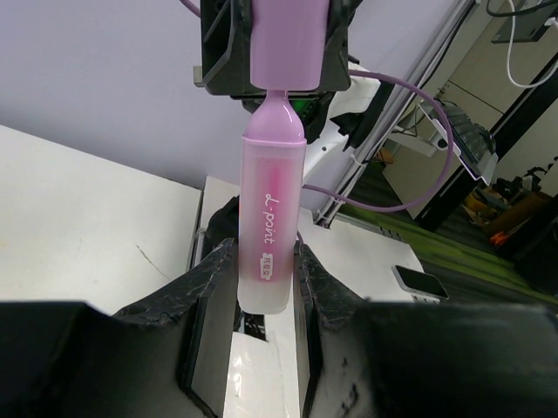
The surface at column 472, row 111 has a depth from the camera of 3.024 metres.
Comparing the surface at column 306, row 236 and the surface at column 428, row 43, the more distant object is the surface at column 306, row 236.
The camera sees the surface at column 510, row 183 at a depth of 3.900 metres.
